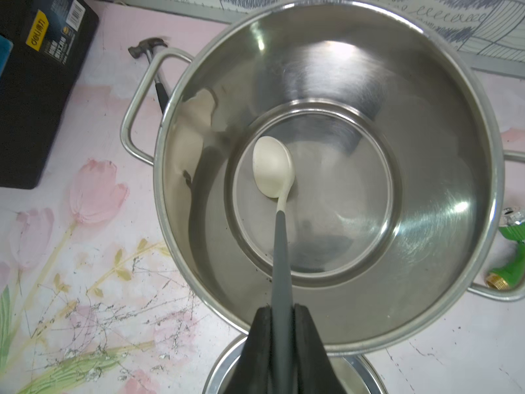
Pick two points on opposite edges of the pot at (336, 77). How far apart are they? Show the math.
Actual size ~ 26.0 cm
Edge pixels: (168, 248), (492, 110)
Size in pixels = sqrt((492 - 168)**2 + (248 - 110)**2) = 352 px
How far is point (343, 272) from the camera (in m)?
0.31
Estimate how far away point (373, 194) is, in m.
0.32
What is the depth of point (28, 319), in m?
0.36
